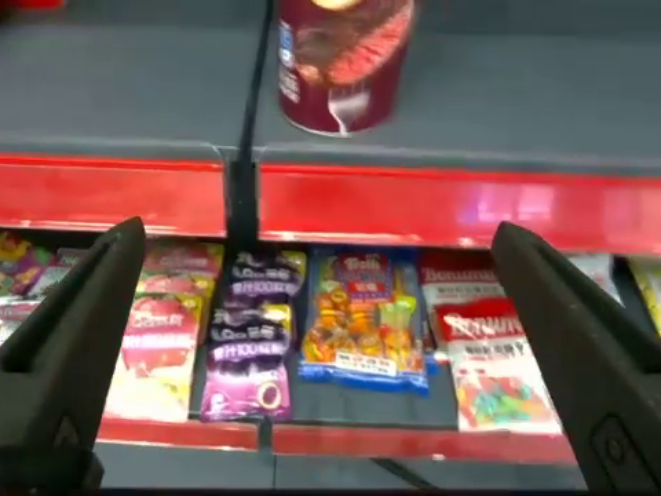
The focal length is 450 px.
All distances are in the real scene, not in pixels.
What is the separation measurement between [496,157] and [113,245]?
0.20m

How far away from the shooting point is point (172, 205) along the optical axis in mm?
238

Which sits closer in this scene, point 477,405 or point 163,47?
point 163,47

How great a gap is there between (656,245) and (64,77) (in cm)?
35.3

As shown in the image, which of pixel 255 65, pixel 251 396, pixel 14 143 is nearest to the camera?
pixel 14 143

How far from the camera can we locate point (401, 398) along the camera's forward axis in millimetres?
577

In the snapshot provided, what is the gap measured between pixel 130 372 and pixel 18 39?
395 mm

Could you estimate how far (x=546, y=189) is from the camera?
24.2 cm

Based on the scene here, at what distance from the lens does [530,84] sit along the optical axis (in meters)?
0.29

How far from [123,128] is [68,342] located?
0.19 meters

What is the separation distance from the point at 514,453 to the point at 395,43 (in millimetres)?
544

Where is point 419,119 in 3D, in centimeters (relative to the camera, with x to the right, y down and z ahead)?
(4.9, -7.1, 26.0)

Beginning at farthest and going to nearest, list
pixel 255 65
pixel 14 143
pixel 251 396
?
pixel 251 396
pixel 255 65
pixel 14 143

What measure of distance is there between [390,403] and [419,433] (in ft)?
0.16

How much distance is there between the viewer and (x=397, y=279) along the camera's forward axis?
65.9 cm

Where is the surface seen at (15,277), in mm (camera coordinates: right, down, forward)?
(-458, 43, 618)

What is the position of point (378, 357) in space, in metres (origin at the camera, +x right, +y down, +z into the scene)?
(0.058, 0.139, 0.581)

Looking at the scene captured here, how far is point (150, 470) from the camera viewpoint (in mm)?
827

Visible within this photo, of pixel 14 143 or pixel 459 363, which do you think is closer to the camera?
pixel 14 143

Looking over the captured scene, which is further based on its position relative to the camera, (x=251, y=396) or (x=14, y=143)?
(x=251, y=396)

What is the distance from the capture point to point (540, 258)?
0.376ft

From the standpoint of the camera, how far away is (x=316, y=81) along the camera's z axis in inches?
8.85

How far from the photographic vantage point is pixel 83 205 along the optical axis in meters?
0.24
